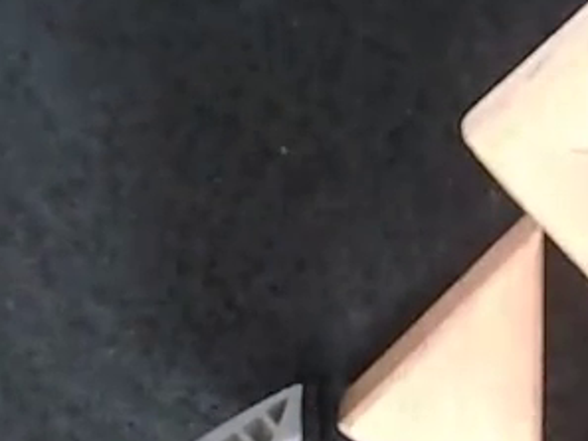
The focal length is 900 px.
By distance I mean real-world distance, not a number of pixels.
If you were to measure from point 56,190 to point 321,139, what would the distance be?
0.031 metres

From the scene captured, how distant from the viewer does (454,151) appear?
0.099 m

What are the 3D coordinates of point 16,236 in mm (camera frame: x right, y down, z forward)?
(-32, 2, 107)

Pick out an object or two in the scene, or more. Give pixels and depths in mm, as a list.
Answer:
- small wooden triangle (470,410): 108 mm

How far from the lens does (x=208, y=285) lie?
4.23 inches

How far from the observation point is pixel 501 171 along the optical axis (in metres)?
0.094

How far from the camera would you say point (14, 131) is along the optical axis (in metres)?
0.103

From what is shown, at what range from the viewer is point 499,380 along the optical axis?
10.6 centimetres

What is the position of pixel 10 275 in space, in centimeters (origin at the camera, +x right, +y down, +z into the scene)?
(-3.3, 0.7, 10.9)

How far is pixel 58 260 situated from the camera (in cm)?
10.8

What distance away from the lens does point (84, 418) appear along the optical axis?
0.381ft

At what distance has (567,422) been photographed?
110mm

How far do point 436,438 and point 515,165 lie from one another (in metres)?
0.037

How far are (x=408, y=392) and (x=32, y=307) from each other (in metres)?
0.046
